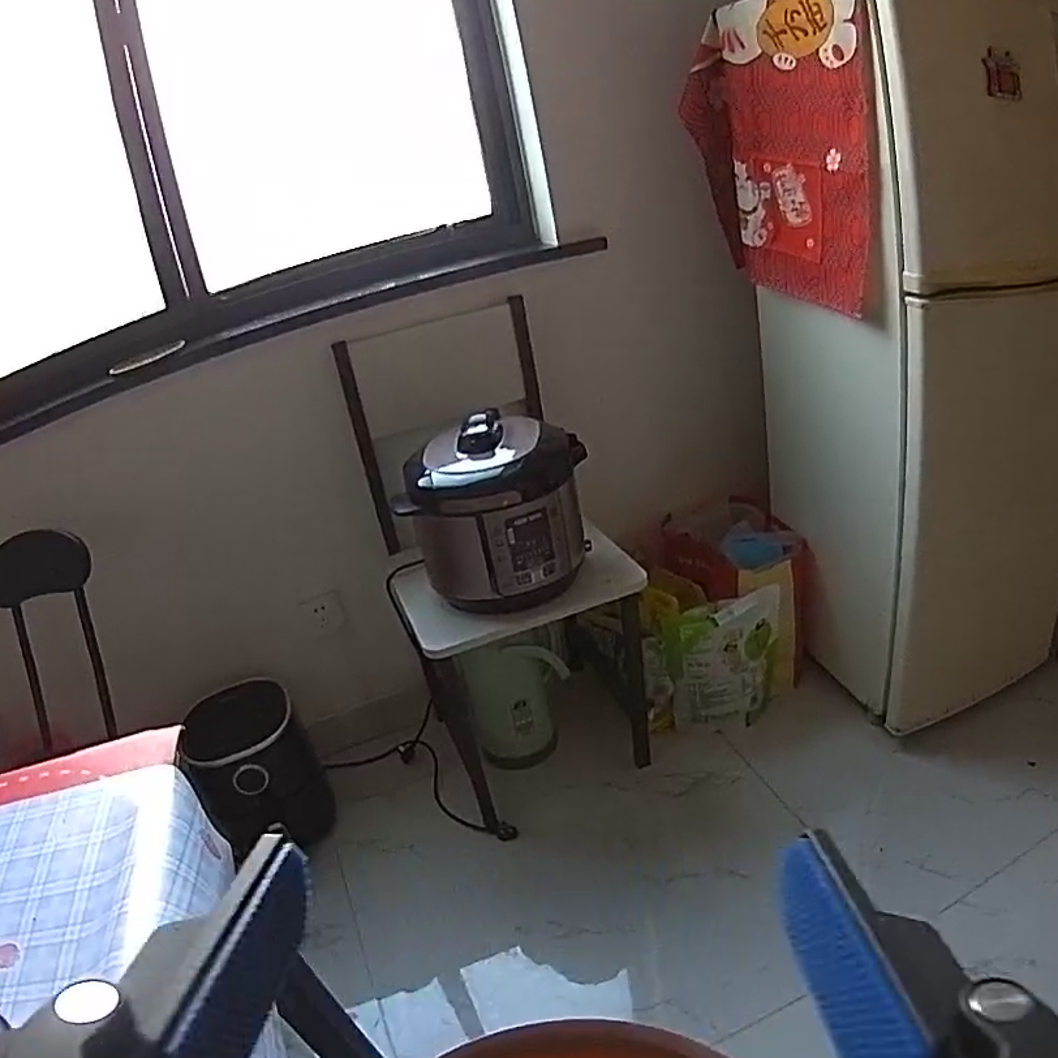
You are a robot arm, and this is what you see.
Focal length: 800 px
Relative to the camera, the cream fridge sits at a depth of 110.8 cm.
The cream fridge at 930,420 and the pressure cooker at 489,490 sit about 69.4 cm from each other.
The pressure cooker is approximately 29.0 cm in width.
